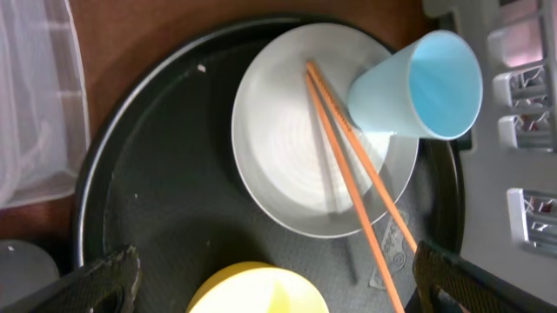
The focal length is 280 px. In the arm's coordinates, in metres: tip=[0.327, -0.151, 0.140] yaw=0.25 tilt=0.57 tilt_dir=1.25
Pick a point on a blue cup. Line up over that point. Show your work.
Blue cup: pixel (444, 89)
Spot straight below the gripper: (218, 198)
Error right in the picture ≈ 0.167 m
Error up in the picture ≈ 0.091 m
Picture right, in the arm's axes = (cos(yaw), sin(yaw)) = (cos(0.25), sin(0.25)) = (0.969, 0.247)
Picture up, in the arm's axes = (-sin(yaw), cos(yaw)) = (-0.247, 0.969)
Move = error right × picture right + error up × picture up = 0.167 × (0.969, 0.247) + 0.091 × (-0.247, 0.969) = (0.139, 0.129) m
Target = tip + move = (0.327, -0.151) + (0.139, 0.129) = (0.466, -0.022) m
Distance to move = √(0.139² + 0.129²) = 0.190 m
Lined up before the move (within 0.02 m)? 0.190 ≥ 0.02, so no
